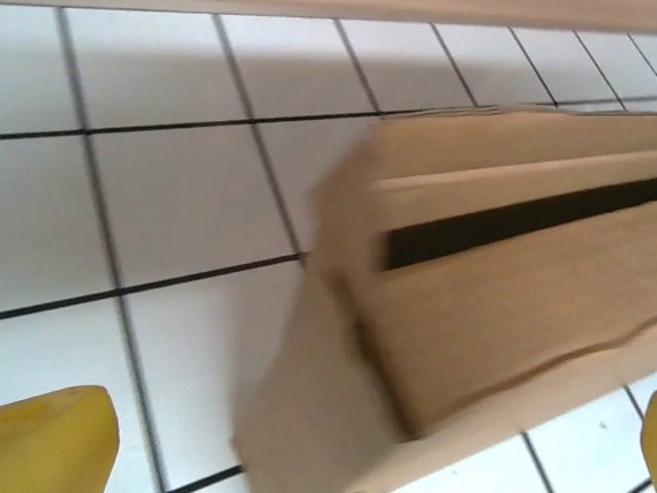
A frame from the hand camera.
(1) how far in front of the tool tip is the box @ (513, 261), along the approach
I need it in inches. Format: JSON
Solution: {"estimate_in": 2.9}
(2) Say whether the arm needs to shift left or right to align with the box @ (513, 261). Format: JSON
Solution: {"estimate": "right"}
